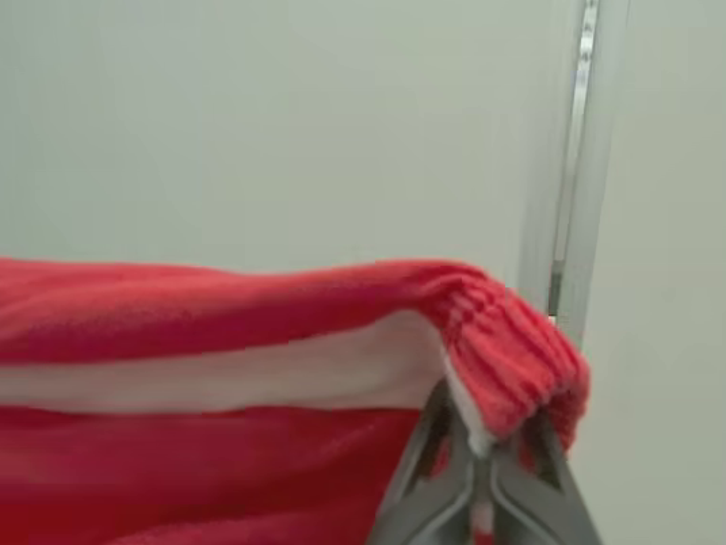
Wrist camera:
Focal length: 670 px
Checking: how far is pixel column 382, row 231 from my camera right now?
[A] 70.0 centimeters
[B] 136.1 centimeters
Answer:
A
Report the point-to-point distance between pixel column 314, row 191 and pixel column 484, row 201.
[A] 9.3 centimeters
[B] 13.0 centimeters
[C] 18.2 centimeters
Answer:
C
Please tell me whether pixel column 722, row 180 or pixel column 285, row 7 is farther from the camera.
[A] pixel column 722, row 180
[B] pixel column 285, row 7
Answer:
B
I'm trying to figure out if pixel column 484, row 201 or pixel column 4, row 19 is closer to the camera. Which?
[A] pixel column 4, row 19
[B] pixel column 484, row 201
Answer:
B
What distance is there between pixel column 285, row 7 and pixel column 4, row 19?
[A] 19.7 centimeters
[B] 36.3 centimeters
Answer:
B
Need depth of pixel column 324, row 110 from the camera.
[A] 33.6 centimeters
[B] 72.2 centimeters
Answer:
B
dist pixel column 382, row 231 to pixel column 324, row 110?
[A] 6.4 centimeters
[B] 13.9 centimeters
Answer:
B
